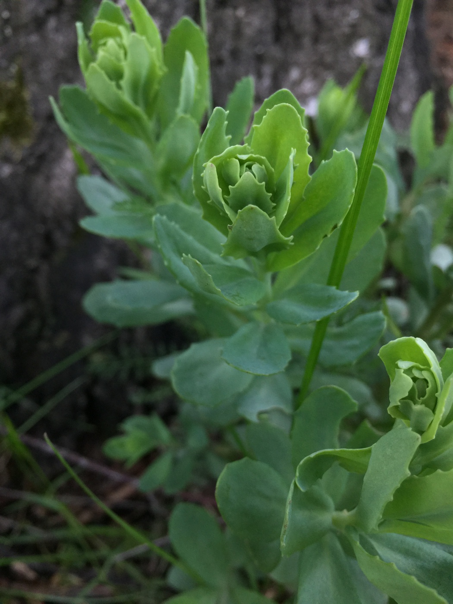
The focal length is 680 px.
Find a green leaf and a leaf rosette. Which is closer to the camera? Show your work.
Green leaf: pixel (360, 245), depth ~ 22.3 cm
Leaf rosette: pixel (253, 177), depth ~ 18.7 cm
Comparison: 18.7 < 22.3
Answer: leaf rosette
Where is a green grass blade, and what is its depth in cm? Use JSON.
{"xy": [122, 522], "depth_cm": 22.3}
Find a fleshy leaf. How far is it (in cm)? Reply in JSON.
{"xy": [204, 155], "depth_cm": 19.4}
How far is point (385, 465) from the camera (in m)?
0.176
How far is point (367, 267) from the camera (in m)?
0.240
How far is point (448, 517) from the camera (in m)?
0.184
